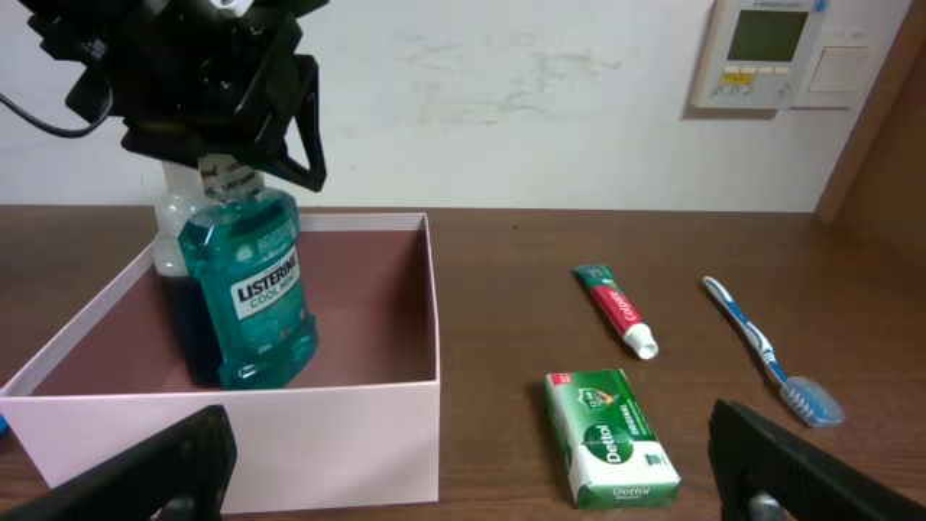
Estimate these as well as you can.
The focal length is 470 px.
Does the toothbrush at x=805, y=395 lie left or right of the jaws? Right.
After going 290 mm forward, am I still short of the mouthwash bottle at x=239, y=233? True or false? False.
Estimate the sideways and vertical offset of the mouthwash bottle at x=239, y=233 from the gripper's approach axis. Left by 124 mm; down by 25 mm.
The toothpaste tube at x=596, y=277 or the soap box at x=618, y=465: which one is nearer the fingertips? The soap box.
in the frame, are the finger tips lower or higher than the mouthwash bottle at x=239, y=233 Lower.
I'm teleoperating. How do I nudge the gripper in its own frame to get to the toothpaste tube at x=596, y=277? Right by 133 mm; down by 136 mm; forward by 340 mm.
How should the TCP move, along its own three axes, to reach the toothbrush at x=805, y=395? Right by 242 mm; down by 152 mm; forward by 187 mm.
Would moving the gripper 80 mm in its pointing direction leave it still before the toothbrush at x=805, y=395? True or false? True.
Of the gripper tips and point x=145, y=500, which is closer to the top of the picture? The gripper tips.
